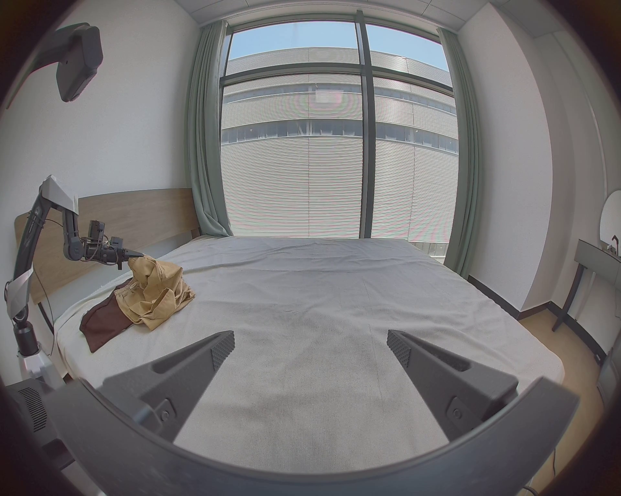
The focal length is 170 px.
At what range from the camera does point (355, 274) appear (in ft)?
2.556

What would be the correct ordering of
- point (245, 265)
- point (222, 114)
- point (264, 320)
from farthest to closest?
point (222, 114), point (245, 265), point (264, 320)

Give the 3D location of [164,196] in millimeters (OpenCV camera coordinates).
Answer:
(-1157, -407, 1033)

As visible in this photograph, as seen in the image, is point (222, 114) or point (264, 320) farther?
point (222, 114)

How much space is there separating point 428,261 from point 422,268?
0.539 feet

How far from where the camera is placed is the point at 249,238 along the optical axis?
1.433 metres

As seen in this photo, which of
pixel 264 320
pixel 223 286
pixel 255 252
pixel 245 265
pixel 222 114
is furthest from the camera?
pixel 222 114

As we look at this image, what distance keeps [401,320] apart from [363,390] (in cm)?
26.9

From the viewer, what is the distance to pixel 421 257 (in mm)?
990

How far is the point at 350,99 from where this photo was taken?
4.004ft

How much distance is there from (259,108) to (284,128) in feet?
1.127

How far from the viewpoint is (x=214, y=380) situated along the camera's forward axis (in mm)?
279

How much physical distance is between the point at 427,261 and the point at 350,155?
1.091 metres

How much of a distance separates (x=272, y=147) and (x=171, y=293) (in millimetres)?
1388

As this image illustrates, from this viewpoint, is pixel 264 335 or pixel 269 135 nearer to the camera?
pixel 264 335

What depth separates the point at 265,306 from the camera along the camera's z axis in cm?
55.0

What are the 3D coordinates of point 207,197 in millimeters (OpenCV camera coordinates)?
(-926, -456, 1339)

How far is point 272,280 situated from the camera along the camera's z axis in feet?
2.381

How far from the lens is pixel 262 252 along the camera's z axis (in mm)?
1086

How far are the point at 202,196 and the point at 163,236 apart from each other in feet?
1.636

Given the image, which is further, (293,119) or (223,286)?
(293,119)

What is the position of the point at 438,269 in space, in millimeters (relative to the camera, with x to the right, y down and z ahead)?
(726, 119, 811)

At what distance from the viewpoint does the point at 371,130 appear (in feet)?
3.909
